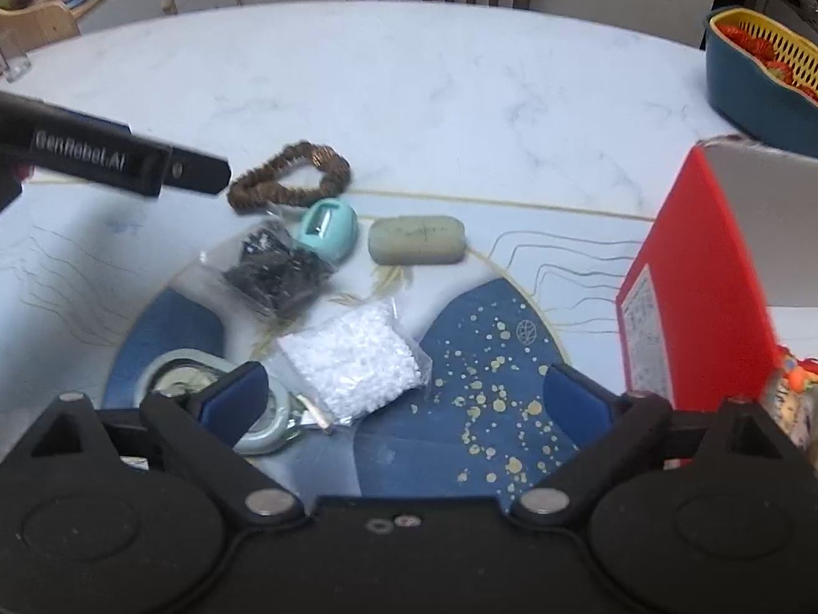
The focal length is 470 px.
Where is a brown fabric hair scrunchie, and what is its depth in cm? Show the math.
Pixel: (257, 187)
Opposite edges: (228, 200), (345, 159)
Apparent span = sqrt((345 - 228)**2 + (200 - 159)**2) = 124 px
Actual span ~ 7.9 cm
Depth = focal length * actual span / apparent span = 470 * 7.9 / 124 = 29.9 cm
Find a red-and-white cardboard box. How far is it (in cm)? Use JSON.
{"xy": [763, 248], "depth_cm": 18.7}
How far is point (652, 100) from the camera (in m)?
0.35
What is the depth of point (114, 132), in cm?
14.6
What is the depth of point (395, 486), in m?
0.18
